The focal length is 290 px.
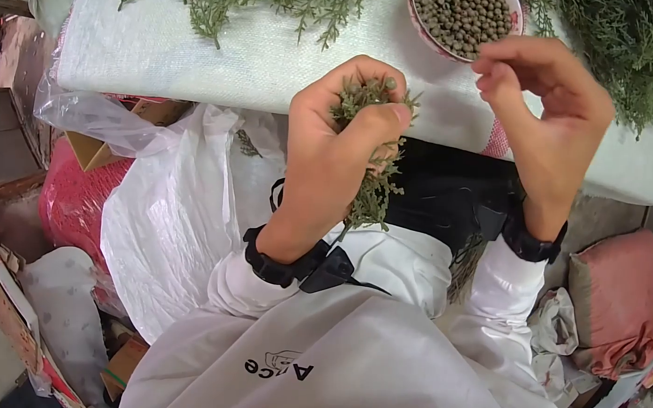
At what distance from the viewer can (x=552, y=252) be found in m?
0.188

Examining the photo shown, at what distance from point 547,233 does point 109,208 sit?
67.5cm

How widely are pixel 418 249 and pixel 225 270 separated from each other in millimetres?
286

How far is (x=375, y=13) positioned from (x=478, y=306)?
0.362m

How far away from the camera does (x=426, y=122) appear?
26.3 cm

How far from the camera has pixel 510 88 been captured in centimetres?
12.9

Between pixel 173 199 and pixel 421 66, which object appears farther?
pixel 173 199

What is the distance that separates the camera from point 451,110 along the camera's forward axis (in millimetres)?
253

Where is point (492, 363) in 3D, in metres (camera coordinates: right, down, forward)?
(0.176, 0.183, 0.242)

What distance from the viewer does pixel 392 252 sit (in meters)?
0.406

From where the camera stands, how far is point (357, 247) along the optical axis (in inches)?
16.01

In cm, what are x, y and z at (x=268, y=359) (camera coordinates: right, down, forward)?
(-5.2, 14.0, 22.5)

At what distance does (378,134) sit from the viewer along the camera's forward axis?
0.139 meters

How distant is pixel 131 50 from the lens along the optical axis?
0.778 ft

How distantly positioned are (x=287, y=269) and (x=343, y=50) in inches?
8.24

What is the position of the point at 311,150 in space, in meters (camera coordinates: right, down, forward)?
(-0.009, -0.032, 0.172)

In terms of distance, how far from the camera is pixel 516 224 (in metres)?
0.214

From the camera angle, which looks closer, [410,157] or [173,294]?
[173,294]

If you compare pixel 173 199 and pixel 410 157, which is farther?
pixel 410 157

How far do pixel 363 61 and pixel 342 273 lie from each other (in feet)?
0.578

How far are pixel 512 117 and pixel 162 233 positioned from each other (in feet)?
1.808
